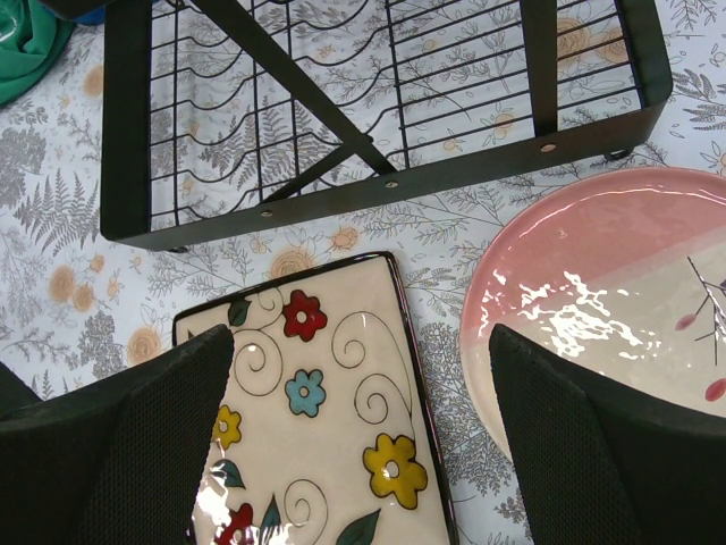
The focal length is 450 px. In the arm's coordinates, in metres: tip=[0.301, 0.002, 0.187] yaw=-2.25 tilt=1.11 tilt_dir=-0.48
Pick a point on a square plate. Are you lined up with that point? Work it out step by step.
Square plate: pixel (318, 420)
Going straight down, the gripper lands at: (456, 351)
Error right in the image: about -0.103 m
Error up in the image: about -0.049 m
Image right, in the arm's axes = (cos(yaw), sin(yaw)) = (cos(-2.25), sin(-2.25)) = (-0.628, -0.778)
Image up, in the arm's axes = (-sin(yaw), cos(yaw)) = (0.778, -0.628)
Move = error right * image right + error up * image up = -0.103 * (-0.628, -0.778) + (-0.049) * (0.778, -0.628) = (0.027, 0.111) m
Goal = tip + move = (0.301, 0.002) + (0.027, 0.111) = (0.328, 0.113) m
Distance to move = sqrt(0.027^2 + 0.111^2) = 0.114 m
Lined up (within 0.02 m)? 0.114 >= 0.02, so no
